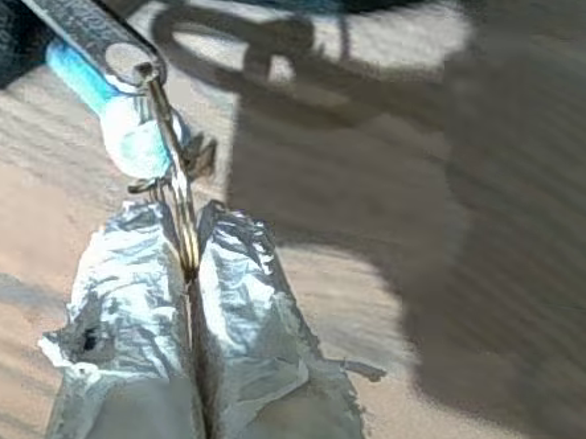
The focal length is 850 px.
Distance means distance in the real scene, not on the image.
**Give an estimate of the distance between the spot at pixel x=250, y=87 and the spot at pixel x=262, y=177.**
around 3.1 centimetres

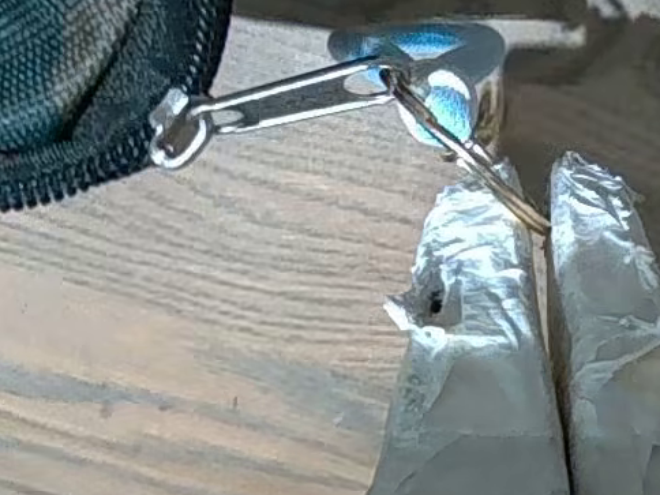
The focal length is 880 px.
**Give an estimate of the distance between the spot at pixel x=349, y=233 and the spot at pixel x=115, y=19.**
around 19.5 centimetres

